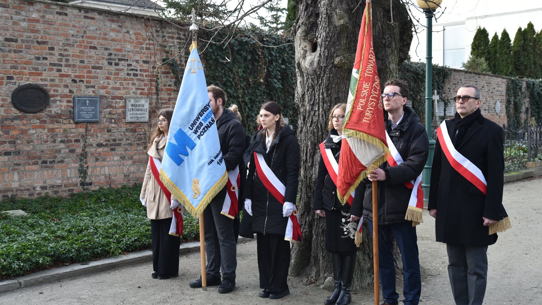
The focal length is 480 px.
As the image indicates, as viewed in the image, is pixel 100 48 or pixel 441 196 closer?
pixel 441 196

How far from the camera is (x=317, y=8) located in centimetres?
504

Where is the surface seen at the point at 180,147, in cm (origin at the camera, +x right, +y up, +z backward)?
(-92, 5, -495)

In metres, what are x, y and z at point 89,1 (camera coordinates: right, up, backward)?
(-8.46, 7.04, -22.53)

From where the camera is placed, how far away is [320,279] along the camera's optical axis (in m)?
4.99

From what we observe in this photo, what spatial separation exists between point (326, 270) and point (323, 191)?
97cm

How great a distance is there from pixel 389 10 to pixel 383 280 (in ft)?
9.11

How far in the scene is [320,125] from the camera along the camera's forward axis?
16.4 feet

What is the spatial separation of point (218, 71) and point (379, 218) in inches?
278

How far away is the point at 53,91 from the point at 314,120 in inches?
221

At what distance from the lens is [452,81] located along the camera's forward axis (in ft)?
63.1

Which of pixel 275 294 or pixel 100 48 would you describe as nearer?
pixel 275 294

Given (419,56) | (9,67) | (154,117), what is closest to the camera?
(419,56)

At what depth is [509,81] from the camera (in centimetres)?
2278

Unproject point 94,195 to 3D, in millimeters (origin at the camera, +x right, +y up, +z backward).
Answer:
(-3207, -775, -8789)

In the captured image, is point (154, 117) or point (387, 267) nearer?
point (387, 267)

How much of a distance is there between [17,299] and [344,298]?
3.10m

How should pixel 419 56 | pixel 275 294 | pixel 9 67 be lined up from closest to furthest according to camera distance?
pixel 275 294, pixel 419 56, pixel 9 67

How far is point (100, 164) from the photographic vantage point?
361 inches

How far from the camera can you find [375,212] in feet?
13.0

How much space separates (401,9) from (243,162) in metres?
2.38

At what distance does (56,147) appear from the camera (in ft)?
28.3

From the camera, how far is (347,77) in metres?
4.96
